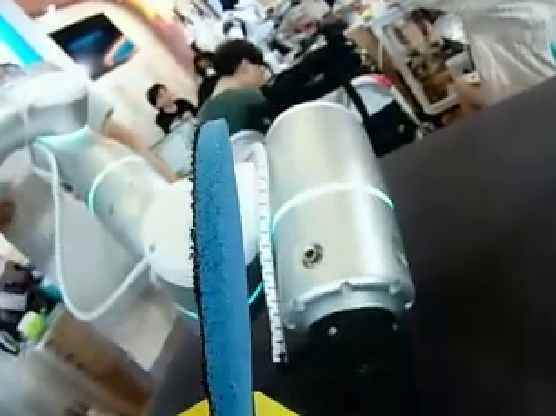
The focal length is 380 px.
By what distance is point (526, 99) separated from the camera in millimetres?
493

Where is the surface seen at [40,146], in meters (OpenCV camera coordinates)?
(-0.348, -0.102, 0.487)

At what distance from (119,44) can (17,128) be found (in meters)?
4.030

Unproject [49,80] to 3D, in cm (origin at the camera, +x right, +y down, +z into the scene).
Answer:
(-33.4, -20.3, 48.1)

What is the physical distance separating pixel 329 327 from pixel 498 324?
171 millimetres

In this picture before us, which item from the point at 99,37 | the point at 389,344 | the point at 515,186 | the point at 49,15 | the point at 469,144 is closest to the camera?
the point at 389,344

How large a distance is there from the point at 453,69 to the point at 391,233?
79.33 inches

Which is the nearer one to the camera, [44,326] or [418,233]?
[418,233]

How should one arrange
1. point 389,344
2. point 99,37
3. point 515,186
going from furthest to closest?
point 99,37, point 515,186, point 389,344

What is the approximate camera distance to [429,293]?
364mm

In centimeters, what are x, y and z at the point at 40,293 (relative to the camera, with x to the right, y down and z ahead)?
(-131.9, 45.0, 180.2)

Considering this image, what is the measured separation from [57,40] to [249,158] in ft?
12.908

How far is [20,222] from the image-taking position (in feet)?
2.386

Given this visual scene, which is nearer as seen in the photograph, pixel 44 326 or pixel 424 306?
pixel 424 306

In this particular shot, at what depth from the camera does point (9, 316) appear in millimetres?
1795

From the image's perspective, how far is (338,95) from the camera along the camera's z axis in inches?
43.76

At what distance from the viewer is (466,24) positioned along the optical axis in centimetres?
78.2

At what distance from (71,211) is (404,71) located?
2176 millimetres

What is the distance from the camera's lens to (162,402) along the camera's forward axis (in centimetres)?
49.8

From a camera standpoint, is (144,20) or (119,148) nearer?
(119,148)

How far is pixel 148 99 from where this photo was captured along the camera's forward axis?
3479 millimetres

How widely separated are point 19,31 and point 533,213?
140.9 centimetres

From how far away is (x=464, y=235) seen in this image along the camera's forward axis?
0.391m
